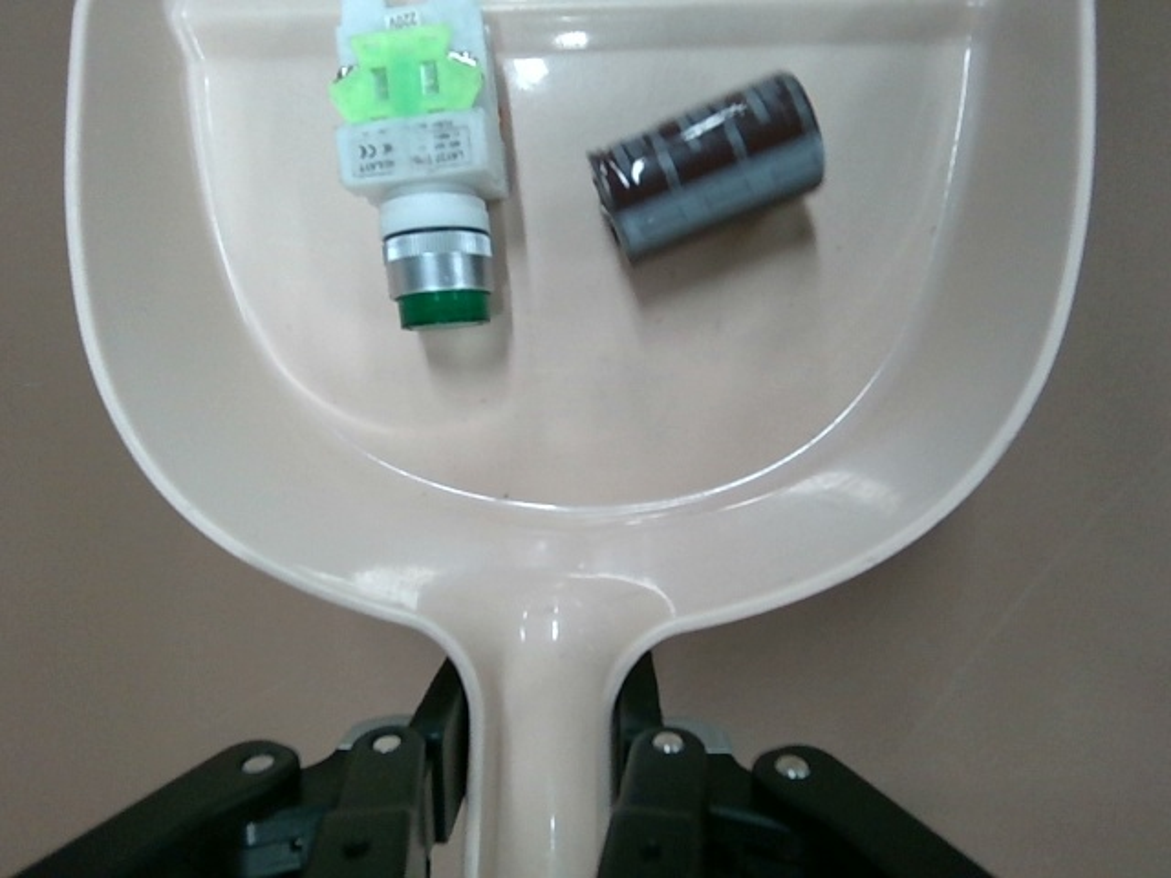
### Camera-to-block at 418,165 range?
Roughly 0.196 m

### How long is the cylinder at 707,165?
Roughly 0.062 m

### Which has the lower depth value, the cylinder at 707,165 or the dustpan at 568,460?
The cylinder

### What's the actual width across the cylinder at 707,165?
Roughly 0.031 m

